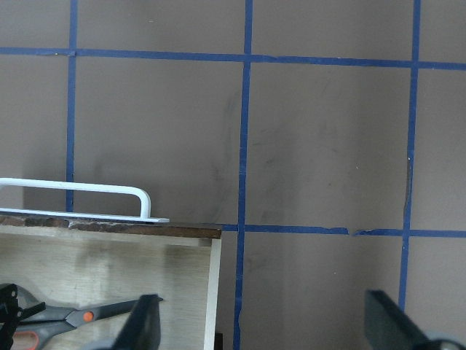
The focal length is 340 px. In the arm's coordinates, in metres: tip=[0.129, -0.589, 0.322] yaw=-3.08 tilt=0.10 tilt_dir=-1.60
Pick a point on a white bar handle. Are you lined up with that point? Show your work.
White bar handle: pixel (5, 181)
Going straight down, the gripper lands at: (242, 216)
Gap right in the picture ≈ -0.243 m
Gap up in the picture ≈ 0.057 m
Picture right, in the arm's axes = (cos(yaw), sin(yaw)) = (cos(-3.08), sin(-3.08)) = (-0.998, -0.062)
Picture up, in the arm's axes = (-sin(yaw), cos(yaw)) = (0.062, -0.998)
Move = gap right * picture right + gap up * picture up = -0.243 * (-0.998, -0.062) + 0.057 * (0.062, -0.998) = (0.246, -0.042) m
New position = tip + move = (0.129, -0.589) + (0.246, -0.042) = (0.375, -0.631) m
Distance to move = sqrt(0.246^2 + (-0.042)^2) = 0.250 m
Lined up (within 0.02 m)? 0.250 >= 0.02, so no
